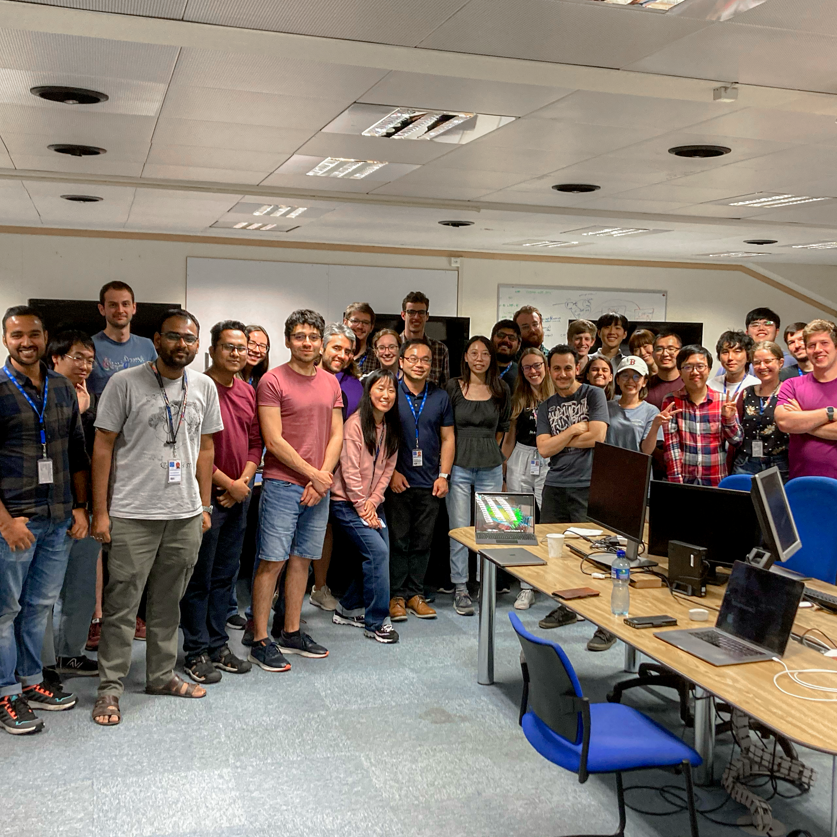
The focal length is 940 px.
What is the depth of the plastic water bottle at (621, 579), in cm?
337.3
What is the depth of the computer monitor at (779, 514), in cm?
329.9
